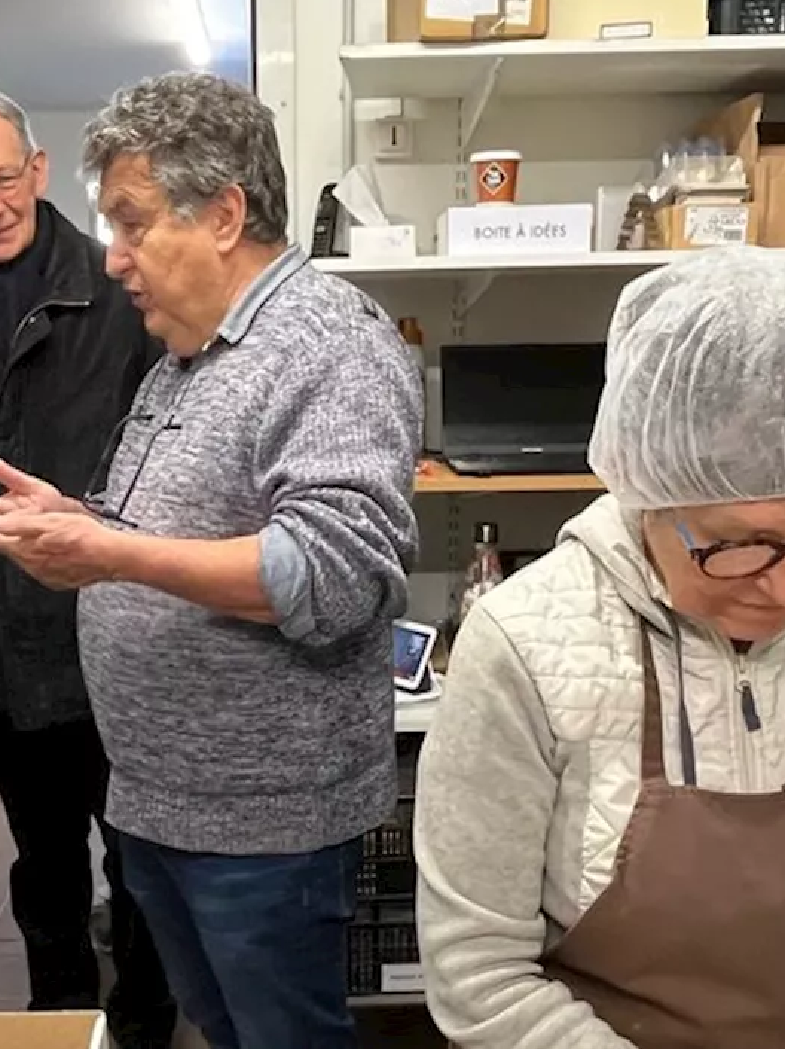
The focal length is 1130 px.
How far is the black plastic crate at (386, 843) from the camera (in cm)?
215.6
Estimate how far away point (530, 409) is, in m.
2.213
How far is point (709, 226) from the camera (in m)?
1.971
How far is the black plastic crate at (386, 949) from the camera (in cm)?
218.2
